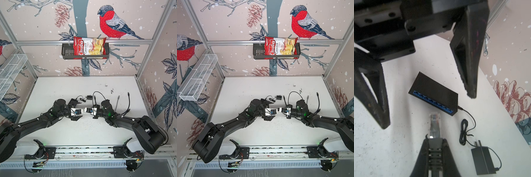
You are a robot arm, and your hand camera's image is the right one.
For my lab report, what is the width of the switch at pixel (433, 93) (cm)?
Something like 6.7 cm.

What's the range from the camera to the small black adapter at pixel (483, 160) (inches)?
Roughly 8.6 in.

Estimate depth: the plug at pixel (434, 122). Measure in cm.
Maybe 9.5 cm.

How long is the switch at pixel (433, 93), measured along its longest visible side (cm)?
Maybe 14.0 cm.

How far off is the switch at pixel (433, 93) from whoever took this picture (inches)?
Close to 10.7 in.

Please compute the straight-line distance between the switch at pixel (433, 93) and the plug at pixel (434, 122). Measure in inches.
Just about 7.0 in.

